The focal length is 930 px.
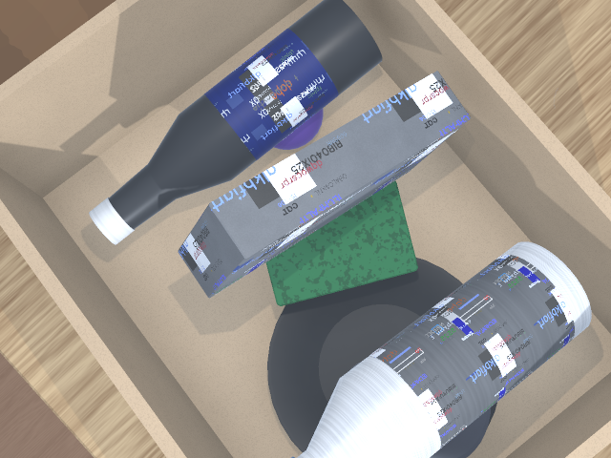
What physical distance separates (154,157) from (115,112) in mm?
78

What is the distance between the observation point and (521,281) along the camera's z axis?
559 mm

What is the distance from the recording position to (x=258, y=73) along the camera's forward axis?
2.087 feet

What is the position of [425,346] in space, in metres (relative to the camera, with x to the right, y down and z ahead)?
(0.070, 0.069, 0.539)

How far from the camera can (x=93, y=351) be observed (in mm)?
551

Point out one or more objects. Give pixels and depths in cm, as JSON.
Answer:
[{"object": "box", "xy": [319, 183], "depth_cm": 53.2}, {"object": "bottle", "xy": [246, 114], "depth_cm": 63.3}, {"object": "sponge", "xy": [347, 251], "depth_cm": 65.9}]

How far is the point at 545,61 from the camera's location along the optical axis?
75.0 cm

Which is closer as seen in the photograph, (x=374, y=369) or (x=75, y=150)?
(x=374, y=369)

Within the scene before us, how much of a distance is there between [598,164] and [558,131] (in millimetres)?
41

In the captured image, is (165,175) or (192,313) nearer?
(165,175)

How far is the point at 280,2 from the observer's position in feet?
2.421

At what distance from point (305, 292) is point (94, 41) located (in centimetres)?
22.4

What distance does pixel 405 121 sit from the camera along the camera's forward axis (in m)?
0.562

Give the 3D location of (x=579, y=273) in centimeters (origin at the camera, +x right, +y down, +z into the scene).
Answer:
(19.7, 3.2, 66.8)

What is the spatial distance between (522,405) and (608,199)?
206 millimetres

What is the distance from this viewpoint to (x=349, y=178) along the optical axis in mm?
539

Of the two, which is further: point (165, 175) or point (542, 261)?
point (165, 175)

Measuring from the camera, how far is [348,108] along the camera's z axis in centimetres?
74.8
